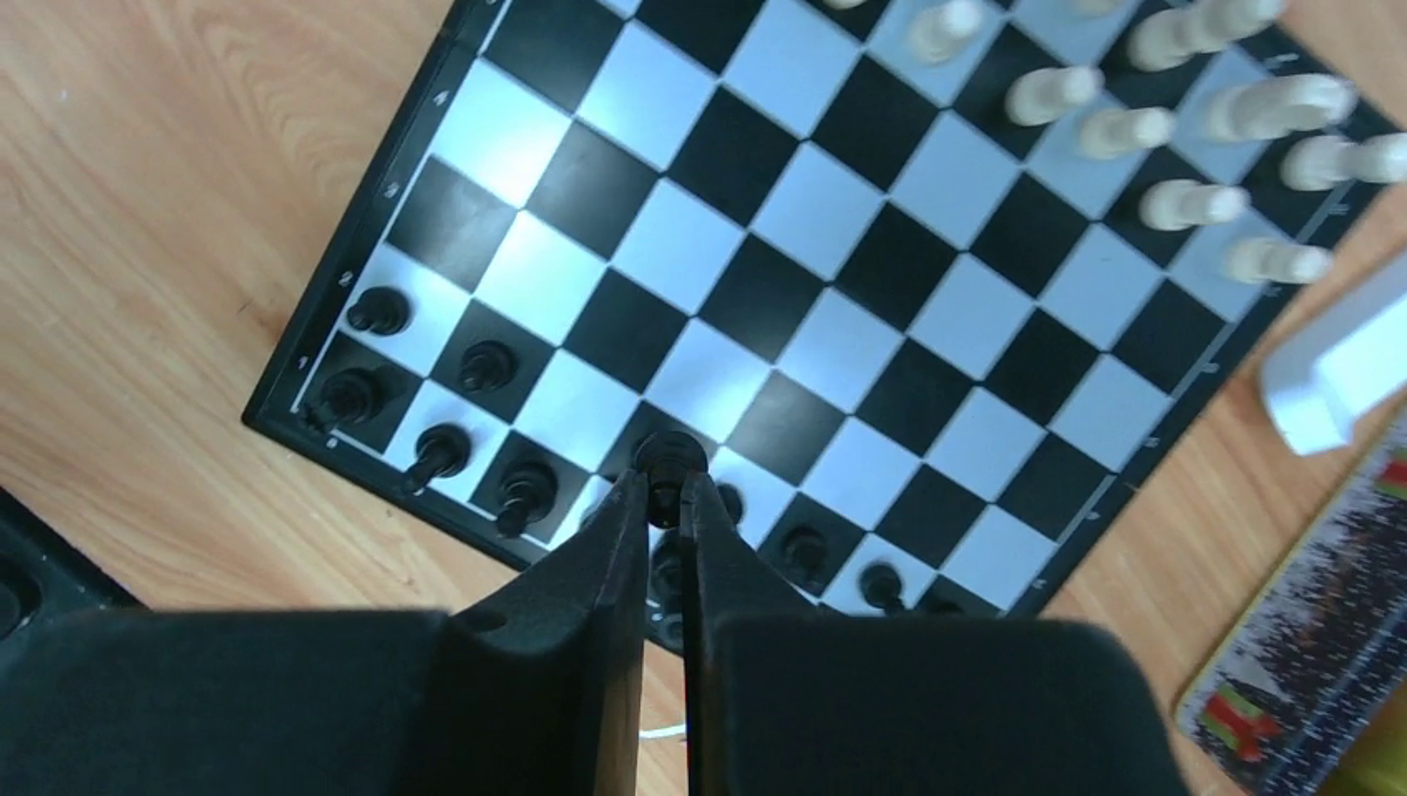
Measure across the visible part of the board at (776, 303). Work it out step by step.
True size ≈ 32.4 cm
Edge pixels: (304, 296), (1278, 312)
Size in pixels = √((1278 - 304)² + (312 - 296)²) = 974 px
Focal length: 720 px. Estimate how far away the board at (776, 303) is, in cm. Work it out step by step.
Depth = focal length × true size / size in pixels = 720 × 32.4 / 974 = 24.0 cm
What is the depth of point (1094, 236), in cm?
23.1
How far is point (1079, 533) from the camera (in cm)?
25.9
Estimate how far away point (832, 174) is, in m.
0.222
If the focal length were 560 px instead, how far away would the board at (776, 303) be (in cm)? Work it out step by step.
Depth = focal length × true size / size in pixels = 560 × 32.4 / 974 = 18.6 cm
